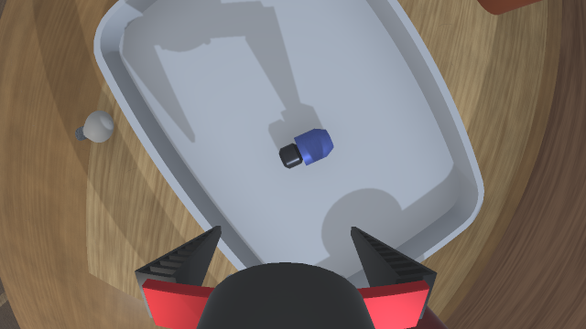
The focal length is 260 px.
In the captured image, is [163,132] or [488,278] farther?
[488,278]

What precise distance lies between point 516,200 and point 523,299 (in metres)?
0.283

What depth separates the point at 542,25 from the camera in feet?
0.554

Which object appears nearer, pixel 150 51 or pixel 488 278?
pixel 150 51

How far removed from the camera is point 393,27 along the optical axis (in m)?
0.162

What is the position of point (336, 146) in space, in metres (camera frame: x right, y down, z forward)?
(0.033, -0.013, 0.192)

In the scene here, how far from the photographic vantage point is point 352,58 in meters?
0.177

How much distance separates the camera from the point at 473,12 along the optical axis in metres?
0.170

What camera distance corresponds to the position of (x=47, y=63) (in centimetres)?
16.6

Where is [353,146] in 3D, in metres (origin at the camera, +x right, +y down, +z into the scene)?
(0.046, -0.014, 0.192)

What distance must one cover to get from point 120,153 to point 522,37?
420 millimetres

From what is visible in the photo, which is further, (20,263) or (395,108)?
(20,263)

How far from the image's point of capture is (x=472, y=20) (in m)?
0.172

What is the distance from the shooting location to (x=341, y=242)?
8.24 inches

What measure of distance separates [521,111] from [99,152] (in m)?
0.422

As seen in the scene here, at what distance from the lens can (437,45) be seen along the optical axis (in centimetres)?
17.8

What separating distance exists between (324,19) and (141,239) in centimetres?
25.0
